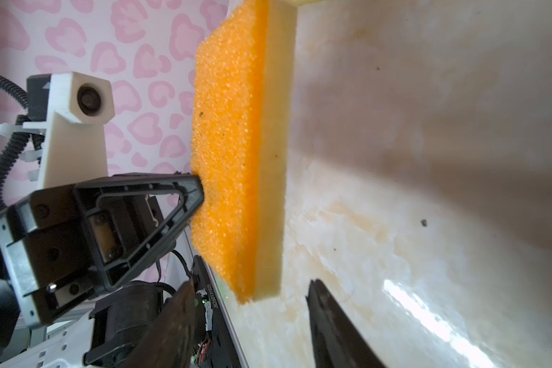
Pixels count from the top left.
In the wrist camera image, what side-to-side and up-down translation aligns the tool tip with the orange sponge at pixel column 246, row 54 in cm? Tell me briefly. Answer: Adjust 0.0 cm left and 7.9 cm up.
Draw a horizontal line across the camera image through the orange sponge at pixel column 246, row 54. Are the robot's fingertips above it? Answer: No.
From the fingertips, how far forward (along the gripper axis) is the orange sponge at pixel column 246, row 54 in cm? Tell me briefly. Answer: 4.9 cm more.
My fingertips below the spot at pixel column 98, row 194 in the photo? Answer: Yes.
